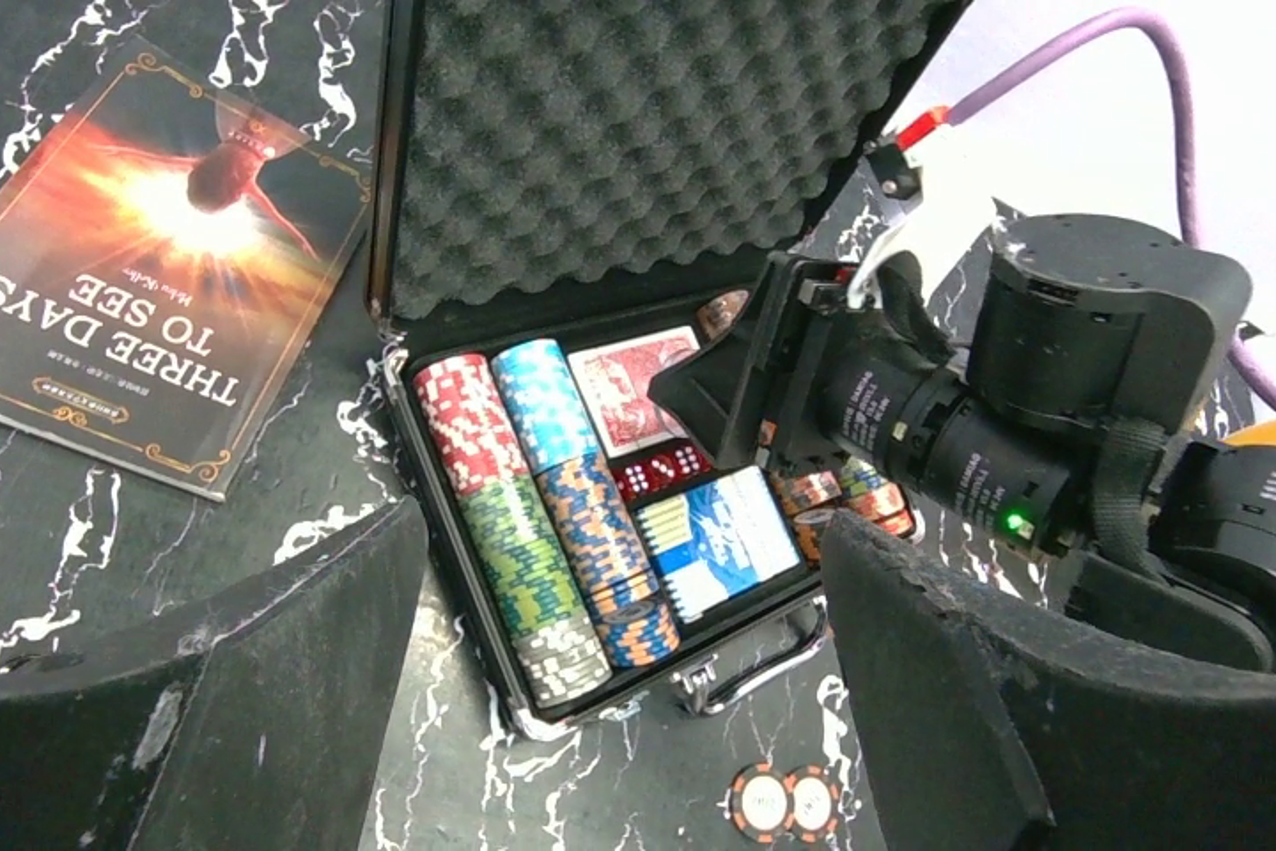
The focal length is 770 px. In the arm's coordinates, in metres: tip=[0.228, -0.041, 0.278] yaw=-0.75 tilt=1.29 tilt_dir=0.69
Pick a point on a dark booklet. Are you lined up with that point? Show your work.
Dark booklet: at (108, 318)
Going straight down, the gripper lands at: (389, 655)
Error right in the picture ~ -0.148 m
Error up in the picture ~ 0.145 m
Picture right, in the arm's axes = (cos(yaw), sin(yaw)) = (cos(-0.75), sin(-0.75)) = (0.732, -0.682)
Picture up, in the arm's axes = (-sin(yaw), cos(yaw)) = (0.682, 0.732)
Move = error right * picture right + error up * picture up = -0.148 * (0.732, -0.682) + 0.145 * (0.682, 0.732) = (-0.009, 0.207) m
New position = tip + move = (0.228, -0.041) + (-0.009, 0.207) = (0.219, 0.166) m
Distance to move = sqrt((-0.009)**2 + 0.207**2) = 0.207 m
Lined up (within 0.02 m)? 0.207 >= 0.02, so no
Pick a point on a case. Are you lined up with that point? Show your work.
Case: at (624, 137)
Going straight down, the gripper lands at: (389, 655)
Error right in the picture ~ 0.059 m
Error up in the picture ~ 0.226 m
Picture right, in the arm's axes = (cos(yaw), sin(yaw)) = (cos(-0.75), sin(-0.75)) = (0.732, -0.682)
Picture up, in the arm's axes = (-sin(yaw), cos(yaw)) = (0.682, 0.732)
Move = error right * picture right + error up * picture up = 0.059 * (0.732, -0.682) + 0.226 * (0.682, 0.732) = (0.197, 0.125) m
New position = tip + move = (0.228, -0.041) + (0.197, 0.125) = (0.425, 0.084) m
Distance to move = sqrt(0.197**2 + 0.125**2) = 0.233 m
Lined up (within 0.02 m)? 0.233 >= 0.02, so no
